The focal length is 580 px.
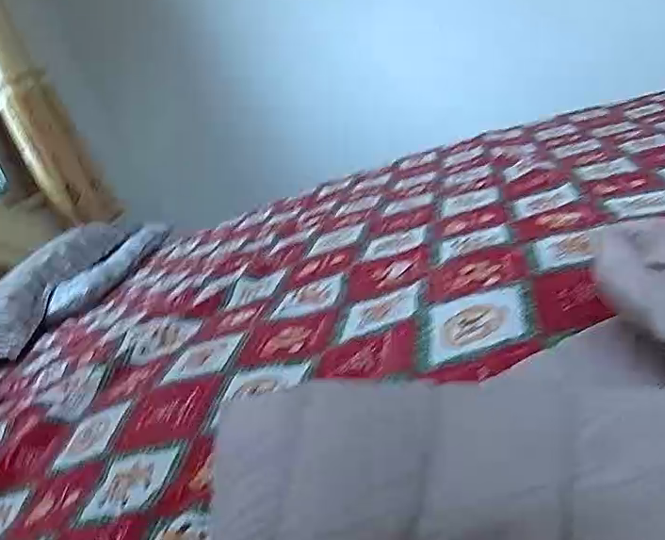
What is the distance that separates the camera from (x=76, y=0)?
2146 mm

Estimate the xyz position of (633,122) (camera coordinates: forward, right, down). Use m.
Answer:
(0.954, 0.544, -0.299)

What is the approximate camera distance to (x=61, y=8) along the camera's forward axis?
2.165 meters

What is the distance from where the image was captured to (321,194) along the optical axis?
1296mm

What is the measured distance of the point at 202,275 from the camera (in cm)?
96.7

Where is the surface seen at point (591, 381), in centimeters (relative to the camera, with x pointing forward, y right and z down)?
(27.8, 13.5, 5.4)

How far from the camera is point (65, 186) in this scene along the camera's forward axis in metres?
1.740

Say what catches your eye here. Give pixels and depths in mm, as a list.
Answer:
- bed [344, 292]: 628 mm

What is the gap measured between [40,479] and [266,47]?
1954 mm

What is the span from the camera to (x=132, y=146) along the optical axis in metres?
2.361

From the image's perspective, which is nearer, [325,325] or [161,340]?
[325,325]

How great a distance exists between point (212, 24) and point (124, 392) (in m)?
1.917

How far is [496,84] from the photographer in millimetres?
2027

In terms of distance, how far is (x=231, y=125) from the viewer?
7.432 feet

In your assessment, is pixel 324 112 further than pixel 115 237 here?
Yes

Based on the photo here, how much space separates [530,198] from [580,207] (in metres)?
0.104

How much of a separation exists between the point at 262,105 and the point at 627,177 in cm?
176.6

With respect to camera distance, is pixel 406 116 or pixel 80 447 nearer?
pixel 80 447
